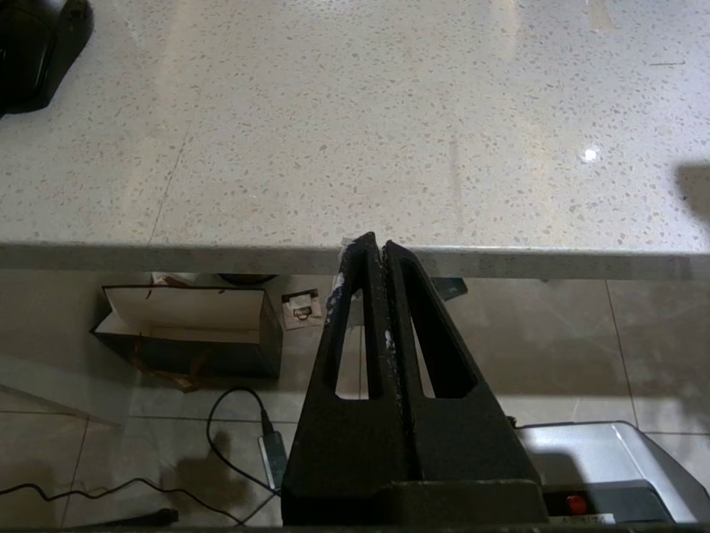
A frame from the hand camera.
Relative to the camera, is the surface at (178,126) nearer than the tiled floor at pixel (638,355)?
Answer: Yes
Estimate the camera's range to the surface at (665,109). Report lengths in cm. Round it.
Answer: 34 cm
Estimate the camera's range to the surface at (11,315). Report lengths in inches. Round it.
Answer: 30 in
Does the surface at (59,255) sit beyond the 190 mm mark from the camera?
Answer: Yes
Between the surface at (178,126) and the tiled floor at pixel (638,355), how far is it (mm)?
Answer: 1107 mm
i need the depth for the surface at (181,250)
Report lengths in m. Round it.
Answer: 0.30 m
